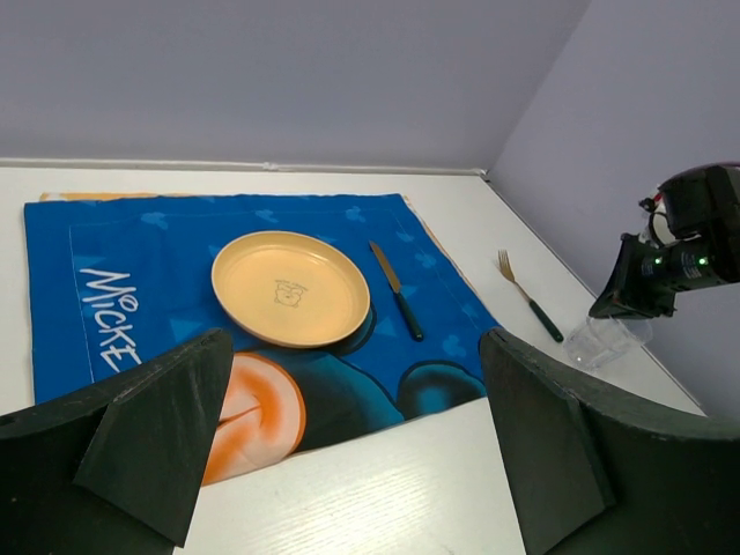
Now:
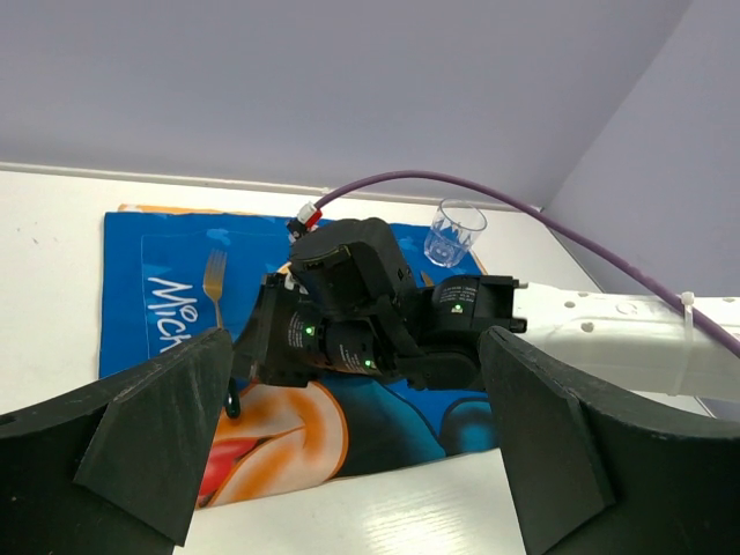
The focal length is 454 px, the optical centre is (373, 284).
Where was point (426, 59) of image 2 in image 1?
[357, 22]
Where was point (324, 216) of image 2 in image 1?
[266, 192]
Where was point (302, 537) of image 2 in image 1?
[266, 514]
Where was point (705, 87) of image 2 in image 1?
[631, 41]
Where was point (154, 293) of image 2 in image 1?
[88, 285]
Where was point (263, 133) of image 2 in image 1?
[192, 108]
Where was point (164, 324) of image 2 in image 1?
[102, 316]
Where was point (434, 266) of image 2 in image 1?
[381, 234]
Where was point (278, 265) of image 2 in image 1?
[221, 246]
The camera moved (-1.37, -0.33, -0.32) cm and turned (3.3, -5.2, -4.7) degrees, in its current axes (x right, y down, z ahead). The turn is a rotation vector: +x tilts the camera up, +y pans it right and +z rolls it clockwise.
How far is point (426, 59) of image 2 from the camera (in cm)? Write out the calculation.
In image 1: (357, 22)
Lens distortion: small
Without the rotation = (357, 22) rotated by (-3.3, 5.2, 4.7) degrees = (418, 56)
Disparity in x = 418 - 426 = -8 px, too small to triangulate
Estimated depth ≈ 70.4 cm
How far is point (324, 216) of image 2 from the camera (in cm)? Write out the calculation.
In image 1: (266, 192)
Lens distortion: small
Without the rotation = (266, 192) rotated by (-3.3, 5.2, 4.7) degrees = (316, 214)
Disparity in x = 316 - 324 = -8 px, too small to triangulate
Estimated depth ≈ 74.6 cm
